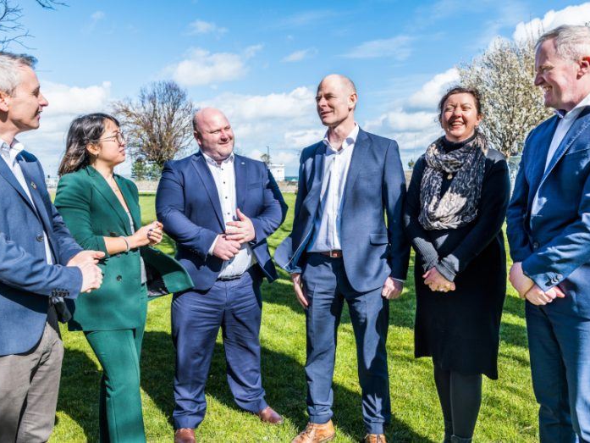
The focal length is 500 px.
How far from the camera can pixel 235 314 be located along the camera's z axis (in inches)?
166

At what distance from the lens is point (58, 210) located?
320 cm

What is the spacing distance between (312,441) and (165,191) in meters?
2.27

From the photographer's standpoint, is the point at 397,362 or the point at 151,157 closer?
the point at 397,362

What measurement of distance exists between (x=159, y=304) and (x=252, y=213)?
5002mm

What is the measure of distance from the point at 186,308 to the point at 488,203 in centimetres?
242

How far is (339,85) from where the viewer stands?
12.0 feet

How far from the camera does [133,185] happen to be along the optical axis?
12.5 ft

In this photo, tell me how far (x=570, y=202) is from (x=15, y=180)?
8.98 ft

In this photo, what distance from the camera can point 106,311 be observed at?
3.27 metres

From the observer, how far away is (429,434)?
13.1ft

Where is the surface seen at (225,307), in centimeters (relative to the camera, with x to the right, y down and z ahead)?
(-58, 71, 413)

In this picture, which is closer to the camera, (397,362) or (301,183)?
(301,183)

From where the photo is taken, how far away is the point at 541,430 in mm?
2803

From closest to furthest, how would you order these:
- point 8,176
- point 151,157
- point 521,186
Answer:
point 8,176
point 521,186
point 151,157

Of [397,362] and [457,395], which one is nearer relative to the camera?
[457,395]

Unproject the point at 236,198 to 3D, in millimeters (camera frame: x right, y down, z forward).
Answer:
(-485, -190, 4134)

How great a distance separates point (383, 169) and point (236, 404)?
2.56 metres

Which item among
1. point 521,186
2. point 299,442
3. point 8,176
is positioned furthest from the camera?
point 299,442

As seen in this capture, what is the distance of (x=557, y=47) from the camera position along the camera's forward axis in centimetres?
247

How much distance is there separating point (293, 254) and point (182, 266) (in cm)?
85

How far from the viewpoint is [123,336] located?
3353 millimetres

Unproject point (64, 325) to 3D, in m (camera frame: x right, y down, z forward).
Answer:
(-3.28, 1.48, 7.07)
